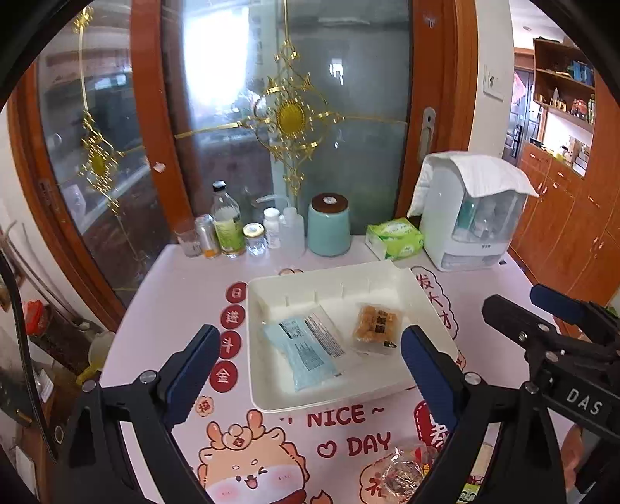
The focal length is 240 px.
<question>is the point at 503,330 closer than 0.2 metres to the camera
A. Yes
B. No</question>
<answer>A</answer>
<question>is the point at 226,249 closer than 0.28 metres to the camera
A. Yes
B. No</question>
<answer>B</answer>
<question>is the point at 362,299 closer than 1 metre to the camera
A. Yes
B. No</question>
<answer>A</answer>
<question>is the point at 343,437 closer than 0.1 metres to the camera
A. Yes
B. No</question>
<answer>B</answer>
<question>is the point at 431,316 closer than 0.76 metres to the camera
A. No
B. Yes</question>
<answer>B</answer>
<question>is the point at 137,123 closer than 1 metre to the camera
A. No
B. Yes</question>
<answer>B</answer>
